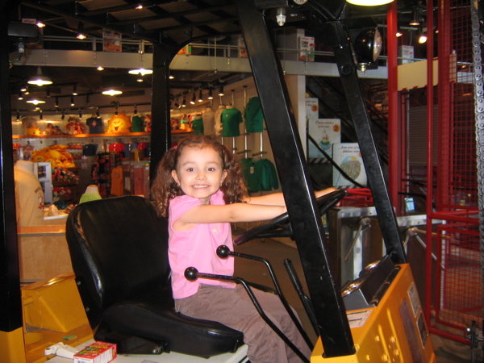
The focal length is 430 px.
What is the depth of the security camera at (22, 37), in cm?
164.8
